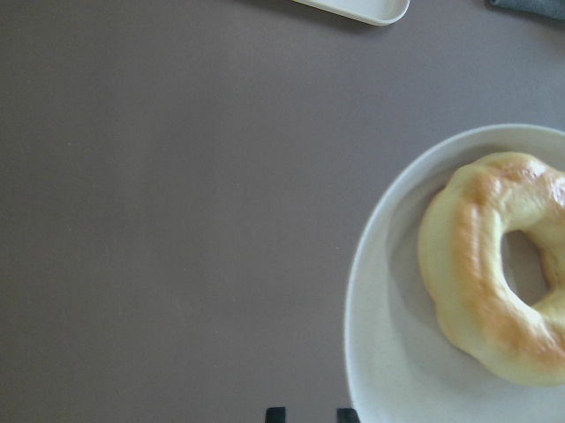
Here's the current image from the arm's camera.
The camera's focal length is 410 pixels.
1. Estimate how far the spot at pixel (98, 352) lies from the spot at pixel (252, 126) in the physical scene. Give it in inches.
About 8.0 inches.
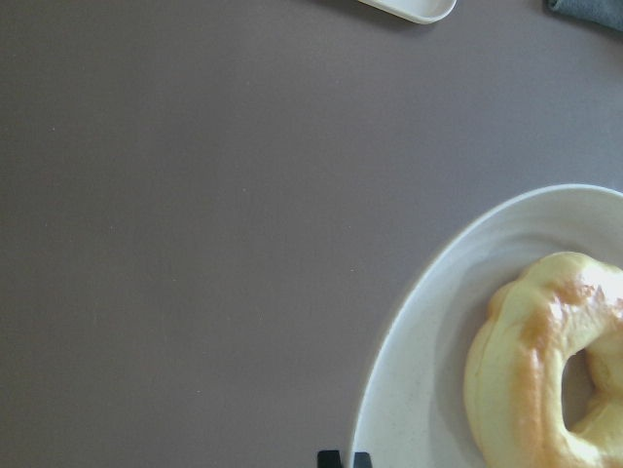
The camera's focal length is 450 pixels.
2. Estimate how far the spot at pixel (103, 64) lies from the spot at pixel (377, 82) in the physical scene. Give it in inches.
About 7.8 inches.
